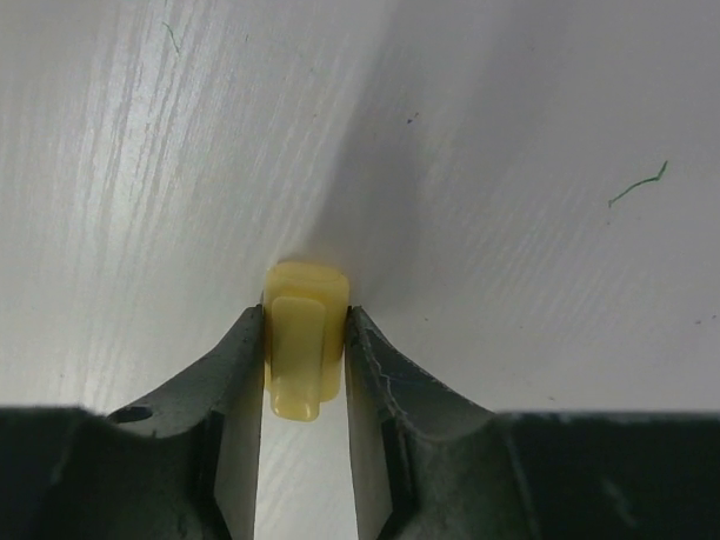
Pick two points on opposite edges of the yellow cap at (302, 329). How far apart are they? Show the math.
Physical size: about 4.5 cm
Opposite edges: (293, 419), (309, 265)
Size in pixels = sqrt((309 - 293)^2 + (419 - 265)^2) = 155 px
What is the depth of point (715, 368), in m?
0.157
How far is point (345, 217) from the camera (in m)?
0.141
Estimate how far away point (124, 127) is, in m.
0.133
